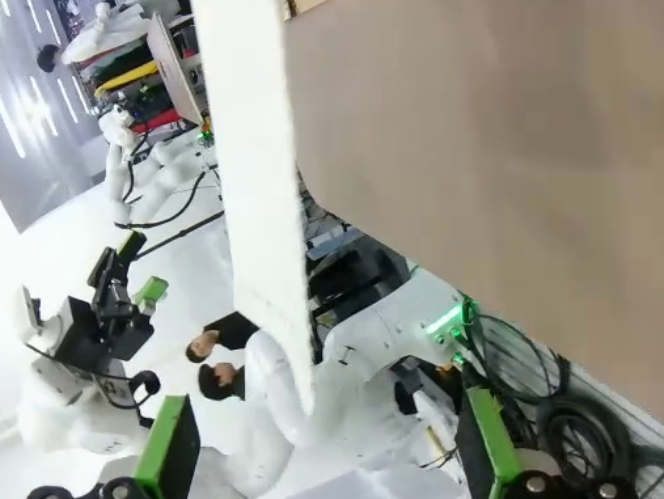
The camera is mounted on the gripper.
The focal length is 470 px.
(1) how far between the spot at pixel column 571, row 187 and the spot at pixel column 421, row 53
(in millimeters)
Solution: roughly 167 mm
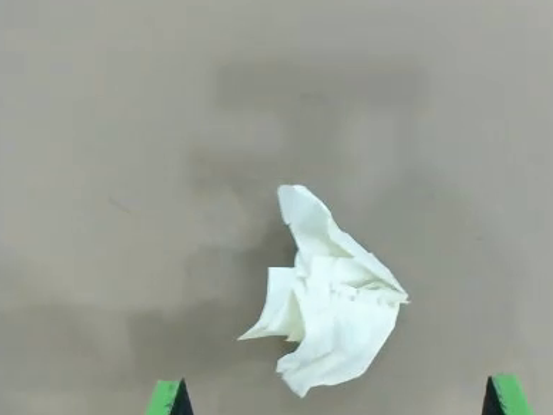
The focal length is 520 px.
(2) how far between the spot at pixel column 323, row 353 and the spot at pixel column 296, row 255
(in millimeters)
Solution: roughly 38 mm
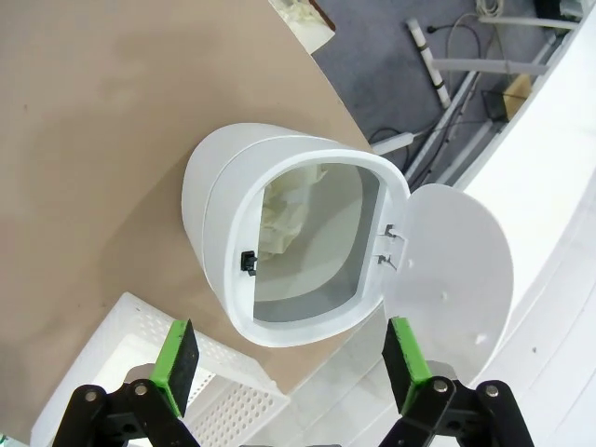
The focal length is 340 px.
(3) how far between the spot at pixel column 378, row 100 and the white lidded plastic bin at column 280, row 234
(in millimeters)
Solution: roughly 1306 mm
